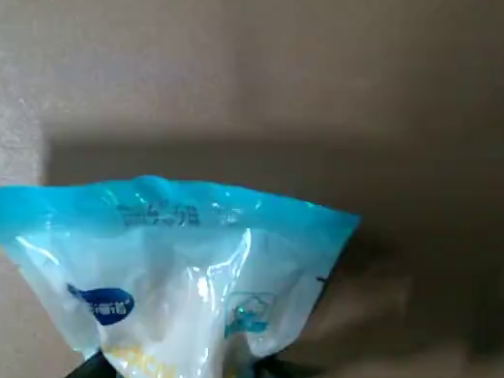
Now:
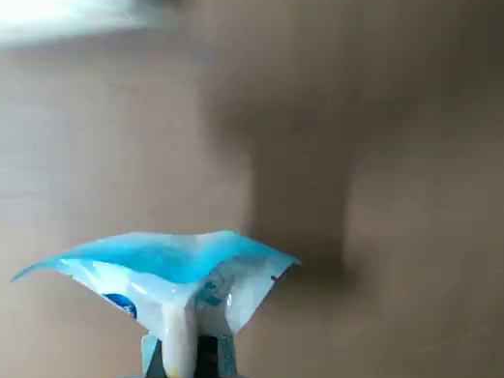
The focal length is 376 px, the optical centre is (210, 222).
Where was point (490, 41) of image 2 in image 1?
out of view
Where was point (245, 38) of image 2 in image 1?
out of view
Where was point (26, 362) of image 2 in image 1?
out of view
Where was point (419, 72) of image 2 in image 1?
out of view
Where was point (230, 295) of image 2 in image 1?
moved
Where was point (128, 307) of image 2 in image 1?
moved
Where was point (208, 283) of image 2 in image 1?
moved
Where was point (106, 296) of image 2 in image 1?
moved
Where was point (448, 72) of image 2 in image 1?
out of view
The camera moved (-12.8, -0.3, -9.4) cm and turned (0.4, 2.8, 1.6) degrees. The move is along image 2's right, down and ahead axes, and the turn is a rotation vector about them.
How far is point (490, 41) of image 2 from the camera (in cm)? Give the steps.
Match in image 1: out of view, so can't triangulate
Depth ≈ 15.1 cm
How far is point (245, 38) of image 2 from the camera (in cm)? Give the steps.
Match in image 1: out of view, so can't triangulate
Depth ≈ 15.5 cm
